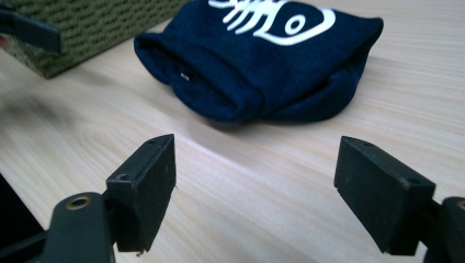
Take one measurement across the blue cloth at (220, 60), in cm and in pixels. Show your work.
True span ≈ 20.9 cm
Opposite edges: (140, 60), (365, 60)
Span in pixels = 365 − 140 = 225 px
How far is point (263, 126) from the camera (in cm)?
19.9
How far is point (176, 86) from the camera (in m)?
0.20
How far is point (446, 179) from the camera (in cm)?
14.5
